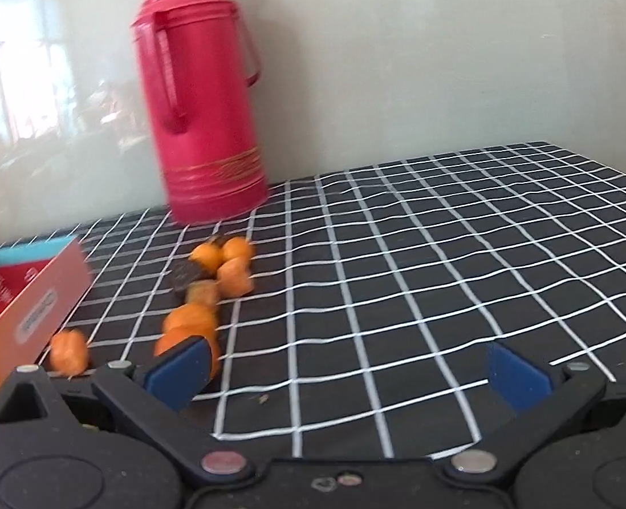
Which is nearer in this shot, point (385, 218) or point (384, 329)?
point (384, 329)

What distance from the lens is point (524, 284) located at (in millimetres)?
298

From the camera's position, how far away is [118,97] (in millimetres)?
593

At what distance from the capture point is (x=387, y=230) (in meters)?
0.430

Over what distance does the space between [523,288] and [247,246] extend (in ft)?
0.809

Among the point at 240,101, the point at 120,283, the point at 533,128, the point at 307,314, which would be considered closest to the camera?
the point at 307,314

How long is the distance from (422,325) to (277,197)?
34.6 centimetres

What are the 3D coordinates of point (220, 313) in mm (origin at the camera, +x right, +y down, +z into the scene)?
(-75, 48, 339)

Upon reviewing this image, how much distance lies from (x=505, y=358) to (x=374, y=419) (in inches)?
4.84

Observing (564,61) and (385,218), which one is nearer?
(385,218)

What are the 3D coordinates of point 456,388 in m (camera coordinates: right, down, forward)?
(0.079, 0.076, 0.220)

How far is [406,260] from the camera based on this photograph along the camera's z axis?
1.203 ft

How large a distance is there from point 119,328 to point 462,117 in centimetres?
58.9

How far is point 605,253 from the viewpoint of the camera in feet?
1.002

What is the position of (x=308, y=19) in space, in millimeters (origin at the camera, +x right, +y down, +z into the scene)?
(-13, -353, 569)

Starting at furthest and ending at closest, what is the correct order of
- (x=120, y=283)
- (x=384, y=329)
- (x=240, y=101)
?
(x=240, y=101) → (x=120, y=283) → (x=384, y=329)

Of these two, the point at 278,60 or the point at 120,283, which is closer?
the point at 120,283

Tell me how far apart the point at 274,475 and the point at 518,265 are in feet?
1.053

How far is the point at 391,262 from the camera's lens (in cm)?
36.8

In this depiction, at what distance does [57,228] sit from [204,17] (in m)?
0.465

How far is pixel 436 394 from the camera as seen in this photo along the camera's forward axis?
0.725 feet

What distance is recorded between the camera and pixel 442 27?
58.2 cm

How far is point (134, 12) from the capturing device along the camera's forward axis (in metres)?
0.540
